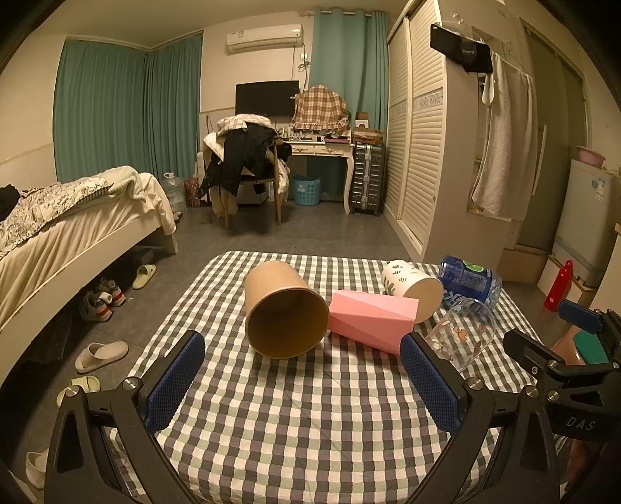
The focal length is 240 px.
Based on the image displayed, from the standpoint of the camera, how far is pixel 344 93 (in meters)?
2.075

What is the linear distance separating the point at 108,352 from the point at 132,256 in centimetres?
86.9

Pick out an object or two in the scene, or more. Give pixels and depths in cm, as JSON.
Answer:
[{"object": "checkered tablecloth", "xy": [310, 418], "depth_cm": 18.1}]

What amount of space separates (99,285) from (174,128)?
2.615 m

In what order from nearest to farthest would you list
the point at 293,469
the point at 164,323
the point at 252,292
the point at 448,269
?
the point at 293,469, the point at 252,292, the point at 164,323, the point at 448,269

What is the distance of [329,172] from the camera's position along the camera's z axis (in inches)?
96.60

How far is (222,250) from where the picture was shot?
160.2 centimetres

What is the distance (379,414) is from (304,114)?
102.28 inches

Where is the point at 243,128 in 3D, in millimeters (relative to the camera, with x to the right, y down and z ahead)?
(-388, -906, 1360)

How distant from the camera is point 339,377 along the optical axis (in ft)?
0.735

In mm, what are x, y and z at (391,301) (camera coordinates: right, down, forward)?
(97, 39, 244)

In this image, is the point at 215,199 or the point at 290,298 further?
the point at 215,199

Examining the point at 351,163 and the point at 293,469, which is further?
the point at 351,163

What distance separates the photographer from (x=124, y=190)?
94.2 cm

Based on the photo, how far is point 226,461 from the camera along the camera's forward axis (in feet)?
0.451

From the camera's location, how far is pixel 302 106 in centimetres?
212.7

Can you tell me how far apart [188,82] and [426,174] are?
3055 millimetres

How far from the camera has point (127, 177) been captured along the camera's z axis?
961mm
